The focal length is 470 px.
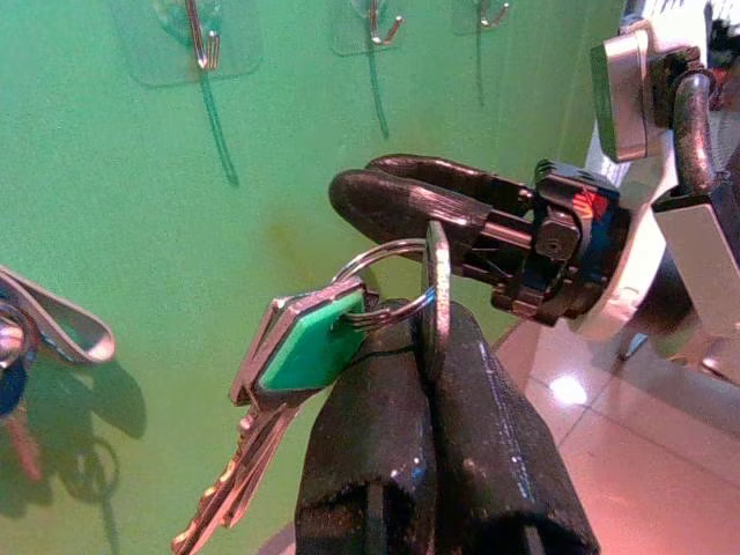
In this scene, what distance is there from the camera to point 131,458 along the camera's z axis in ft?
0.707

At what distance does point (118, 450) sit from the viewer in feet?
0.684

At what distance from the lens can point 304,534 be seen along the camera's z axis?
0.060m

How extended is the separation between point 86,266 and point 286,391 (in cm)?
12.8

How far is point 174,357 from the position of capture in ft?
0.705

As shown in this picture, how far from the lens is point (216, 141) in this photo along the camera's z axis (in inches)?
7.63

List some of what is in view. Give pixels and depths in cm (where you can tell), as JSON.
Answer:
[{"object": "green-headed key", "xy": [303, 354], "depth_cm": 8.0}, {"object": "ring", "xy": [387, 285]}]

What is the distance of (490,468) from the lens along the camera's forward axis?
58mm

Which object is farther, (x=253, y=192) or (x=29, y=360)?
(x=253, y=192)

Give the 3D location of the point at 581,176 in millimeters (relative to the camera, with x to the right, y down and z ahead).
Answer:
(72, -38, 161)

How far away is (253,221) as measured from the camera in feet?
0.726

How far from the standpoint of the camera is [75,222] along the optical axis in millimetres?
164

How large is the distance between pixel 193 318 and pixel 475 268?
0.130 m

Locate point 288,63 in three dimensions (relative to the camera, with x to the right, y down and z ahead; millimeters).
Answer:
(-36, -99, 205)

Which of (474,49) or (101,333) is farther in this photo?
(474,49)

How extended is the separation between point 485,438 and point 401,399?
0.012m

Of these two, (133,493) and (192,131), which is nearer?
(192,131)

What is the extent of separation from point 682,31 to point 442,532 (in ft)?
0.472
